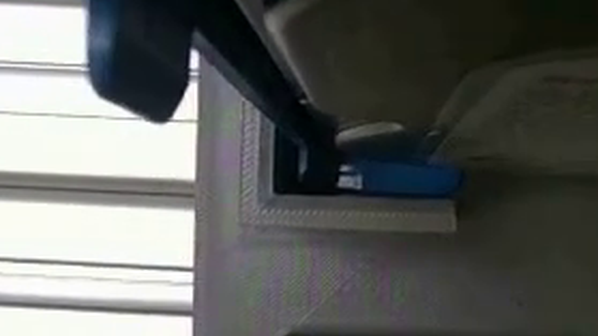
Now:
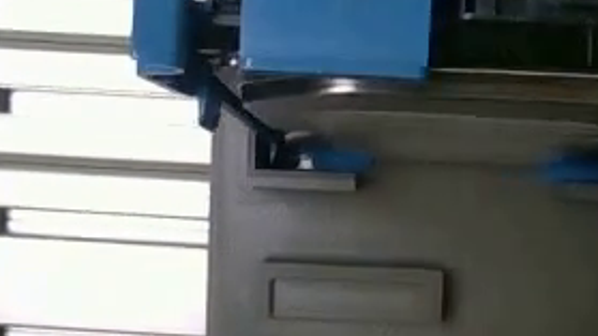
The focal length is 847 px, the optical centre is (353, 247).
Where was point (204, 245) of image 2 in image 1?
[184, 300]
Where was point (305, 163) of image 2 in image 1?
[350, 180]
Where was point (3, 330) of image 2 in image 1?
out of view
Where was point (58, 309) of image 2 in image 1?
out of view
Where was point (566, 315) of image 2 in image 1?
out of view
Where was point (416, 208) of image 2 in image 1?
[531, 252]
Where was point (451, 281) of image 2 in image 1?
out of view
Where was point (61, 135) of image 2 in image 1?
out of view
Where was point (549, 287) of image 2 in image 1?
out of view
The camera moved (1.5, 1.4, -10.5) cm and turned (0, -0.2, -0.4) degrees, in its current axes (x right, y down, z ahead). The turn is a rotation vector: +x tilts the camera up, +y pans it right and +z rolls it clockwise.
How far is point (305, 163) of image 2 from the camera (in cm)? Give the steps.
In image 1: (350, 180)
Lens distortion: small
Without the rotation = (350, 180) rotated by (0, 0.2, 0.4) degrees = (353, 180)
Shift in x = 353 - 305 = 48 px
Pixels from centre = 353 - 353 = 0 px
Depth = (focal length · move right - pixels from centre · move ahead) / shift = (847 · 1.5 - 0 · (-10.5)) / 48 = (1270.5 - 0) / 48 = 1270.5 / 48 = 26.5 cm
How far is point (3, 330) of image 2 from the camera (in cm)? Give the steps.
In image 1: out of view, so can't triangulate
Depth by eye ≈ 28.5 cm
